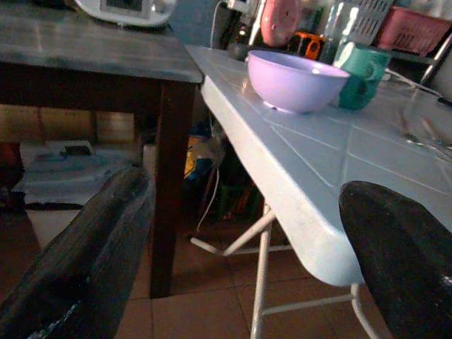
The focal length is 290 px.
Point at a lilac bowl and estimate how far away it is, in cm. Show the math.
Location: (294, 84)
Edge pixels: (249, 75), (338, 93)
Size in the image = sqrt((338 - 249)^2 + (93 - 75)^2) = 91 px
Physical size ≈ 12.0 cm
Depth = focal length * physical size / size in the image = 290 * 12.0 / 91 = 38.2 cm
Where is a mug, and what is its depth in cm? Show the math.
Location: (366, 63)
Edge pixels: (347, 108), (365, 48)
Size in the image = sqrt((365 - 347)^2 + (108 - 48)^2) = 63 px
Physical size ≈ 9.1 cm
Depth = focal length * physical size / size in the image = 290 * 9.1 / 63 = 41.9 cm
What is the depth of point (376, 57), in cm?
41.1
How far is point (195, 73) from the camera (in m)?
0.509
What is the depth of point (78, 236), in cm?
6.3
